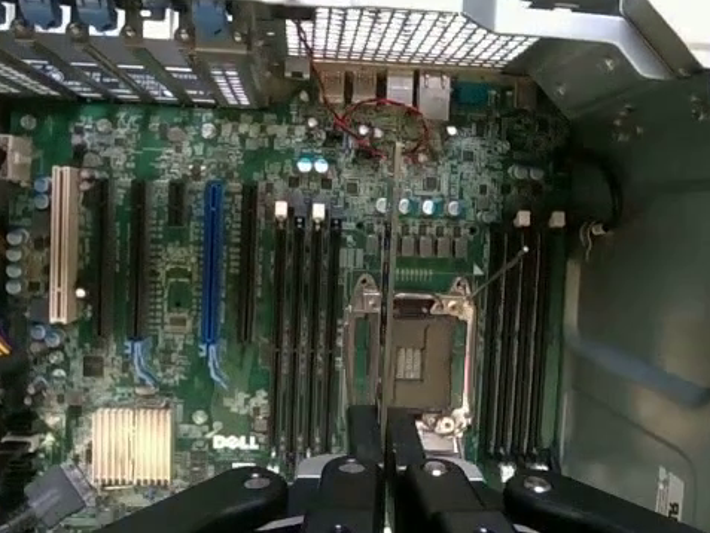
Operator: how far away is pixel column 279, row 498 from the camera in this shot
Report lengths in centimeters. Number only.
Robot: 10.0
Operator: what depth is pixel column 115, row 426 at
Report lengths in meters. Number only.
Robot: 0.331
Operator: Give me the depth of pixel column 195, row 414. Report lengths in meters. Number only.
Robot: 0.337
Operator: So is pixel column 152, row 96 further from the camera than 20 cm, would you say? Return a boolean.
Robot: True
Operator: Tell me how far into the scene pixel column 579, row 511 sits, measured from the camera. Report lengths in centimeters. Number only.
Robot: 9.5
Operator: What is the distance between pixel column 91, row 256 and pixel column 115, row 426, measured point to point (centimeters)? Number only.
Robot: 9.8
